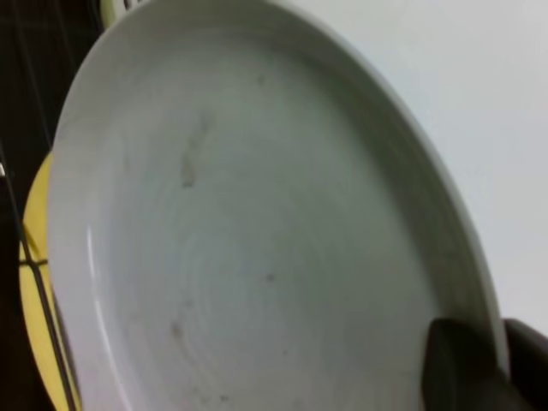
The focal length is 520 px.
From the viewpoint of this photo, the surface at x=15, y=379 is 0.29 m away.
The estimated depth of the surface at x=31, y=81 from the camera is 0.35 m.
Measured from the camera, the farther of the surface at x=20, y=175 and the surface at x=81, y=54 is the surface at x=81, y=54.
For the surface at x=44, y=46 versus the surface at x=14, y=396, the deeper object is the surface at x=44, y=46.
